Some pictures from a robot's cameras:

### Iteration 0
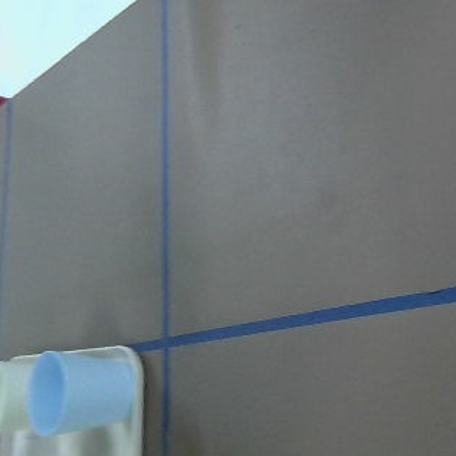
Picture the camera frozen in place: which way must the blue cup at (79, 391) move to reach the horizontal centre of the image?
right

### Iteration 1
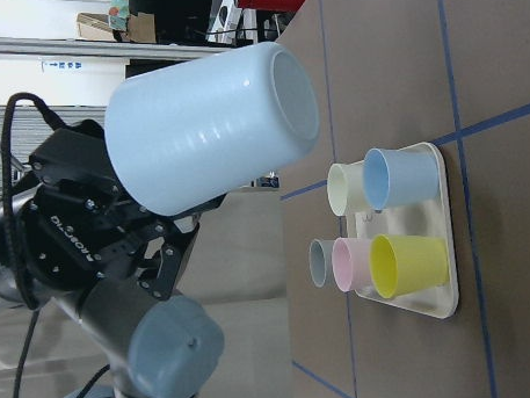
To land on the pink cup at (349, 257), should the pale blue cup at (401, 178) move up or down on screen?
down
